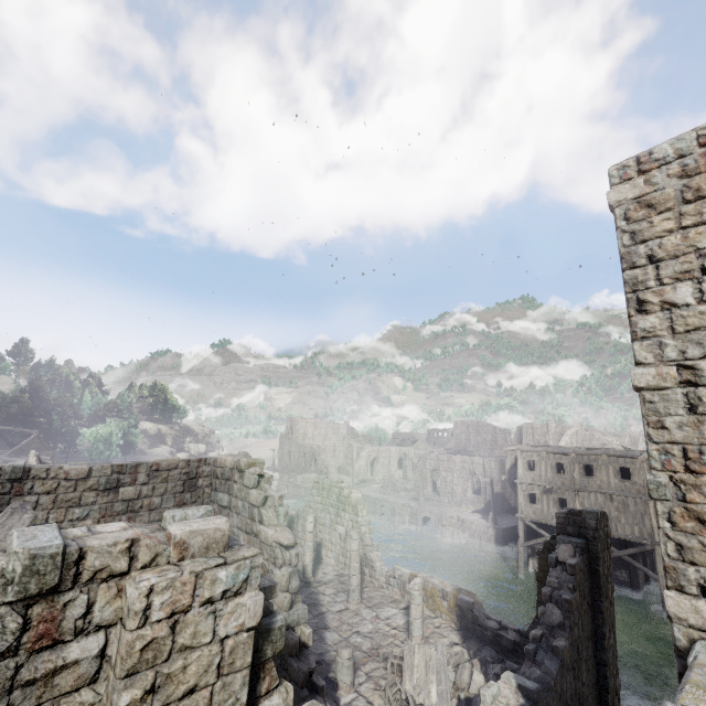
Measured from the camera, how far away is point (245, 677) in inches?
146

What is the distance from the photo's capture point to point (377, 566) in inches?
760

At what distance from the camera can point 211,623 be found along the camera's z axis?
355 cm

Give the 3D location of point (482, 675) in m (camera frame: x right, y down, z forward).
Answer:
(4.13, 10.29, 11.26)

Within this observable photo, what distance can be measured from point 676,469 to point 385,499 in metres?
50.8

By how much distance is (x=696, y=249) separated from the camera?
14.3 ft

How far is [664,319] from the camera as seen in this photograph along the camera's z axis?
177 inches

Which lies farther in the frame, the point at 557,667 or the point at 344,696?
the point at 344,696

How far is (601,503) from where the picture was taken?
87.2ft

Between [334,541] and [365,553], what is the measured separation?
2663 millimetres

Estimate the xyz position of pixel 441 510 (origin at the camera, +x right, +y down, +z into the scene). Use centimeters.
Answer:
(1130, 2001, 4494)

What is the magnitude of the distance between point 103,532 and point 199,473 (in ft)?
34.3

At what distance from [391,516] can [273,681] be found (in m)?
46.5

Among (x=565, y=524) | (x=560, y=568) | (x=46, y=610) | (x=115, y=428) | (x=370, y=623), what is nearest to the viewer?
(x=46, y=610)

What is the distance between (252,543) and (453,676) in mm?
8086

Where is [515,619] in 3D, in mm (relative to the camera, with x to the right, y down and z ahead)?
(10429, 17075, 22625)

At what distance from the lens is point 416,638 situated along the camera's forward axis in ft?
45.3

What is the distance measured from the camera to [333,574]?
20.2m

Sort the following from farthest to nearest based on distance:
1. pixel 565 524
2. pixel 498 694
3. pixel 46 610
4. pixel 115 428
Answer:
pixel 115 428
pixel 565 524
pixel 498 694
pixel 46 610

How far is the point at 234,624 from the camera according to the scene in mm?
3705

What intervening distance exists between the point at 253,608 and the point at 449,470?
50.2m

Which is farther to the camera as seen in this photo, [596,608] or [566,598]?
[596,608]

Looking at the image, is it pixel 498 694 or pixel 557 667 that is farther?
pixel 557 667
